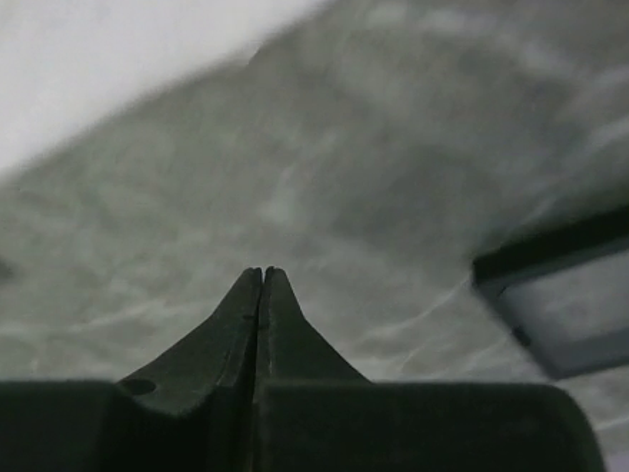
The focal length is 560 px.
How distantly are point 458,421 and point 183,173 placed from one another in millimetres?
132

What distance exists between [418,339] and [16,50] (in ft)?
0.53

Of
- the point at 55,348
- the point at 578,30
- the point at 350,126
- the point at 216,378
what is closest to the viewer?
the point at 216,378

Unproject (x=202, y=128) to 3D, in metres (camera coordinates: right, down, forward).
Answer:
(-0.029, -0.027, 0.141)

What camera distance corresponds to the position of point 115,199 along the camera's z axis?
0.532 ft

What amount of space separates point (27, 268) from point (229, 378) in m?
0.14

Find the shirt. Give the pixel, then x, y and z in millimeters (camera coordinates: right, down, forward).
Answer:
(30, 29), at (-62, -45, 117)

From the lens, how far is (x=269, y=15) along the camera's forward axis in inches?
4.51

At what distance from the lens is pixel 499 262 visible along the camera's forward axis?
0.560 ft

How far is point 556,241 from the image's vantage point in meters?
0.16

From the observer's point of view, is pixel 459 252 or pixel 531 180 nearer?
pixel 531 180

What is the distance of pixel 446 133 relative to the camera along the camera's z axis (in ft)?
0.46

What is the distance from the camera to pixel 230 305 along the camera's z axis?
0.11m

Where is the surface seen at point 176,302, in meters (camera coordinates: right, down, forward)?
(-0.050, 0.024, 0.202)

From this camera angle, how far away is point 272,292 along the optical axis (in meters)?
0.12

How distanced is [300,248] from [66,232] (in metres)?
0.07

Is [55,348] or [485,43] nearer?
[485,43]

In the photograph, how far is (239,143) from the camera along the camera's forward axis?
14.4cm
